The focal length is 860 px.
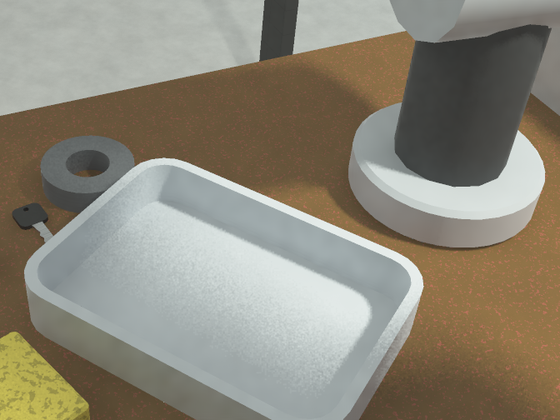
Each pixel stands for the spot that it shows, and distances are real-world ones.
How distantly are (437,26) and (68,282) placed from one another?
0.929 ft

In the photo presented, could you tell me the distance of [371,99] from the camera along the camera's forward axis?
0.756 meters

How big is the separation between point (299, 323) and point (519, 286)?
0.527ft

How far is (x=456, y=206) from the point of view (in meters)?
0.602

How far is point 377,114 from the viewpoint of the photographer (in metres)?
0.678

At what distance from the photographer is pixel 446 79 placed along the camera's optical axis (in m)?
0.570

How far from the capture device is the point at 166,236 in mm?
600

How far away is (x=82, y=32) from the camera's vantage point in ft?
7.483

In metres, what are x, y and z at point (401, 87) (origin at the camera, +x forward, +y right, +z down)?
(0.775, 0.108, -0.110)

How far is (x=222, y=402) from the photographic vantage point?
18.44 inches

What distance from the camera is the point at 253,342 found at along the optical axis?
0.535 m

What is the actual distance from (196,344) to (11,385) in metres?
0.119

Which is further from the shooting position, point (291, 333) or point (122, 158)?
point (122, 158)

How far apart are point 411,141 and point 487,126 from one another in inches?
2.22

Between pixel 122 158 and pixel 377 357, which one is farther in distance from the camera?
pixel 122 158

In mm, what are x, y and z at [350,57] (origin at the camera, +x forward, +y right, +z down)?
(807, 65, -142)

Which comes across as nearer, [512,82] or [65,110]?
[512,82]

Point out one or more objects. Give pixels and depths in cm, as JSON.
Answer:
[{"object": "tray", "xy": [223, 298], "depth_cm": 56.1}, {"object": "key", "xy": [32, 219], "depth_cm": 60.0}]
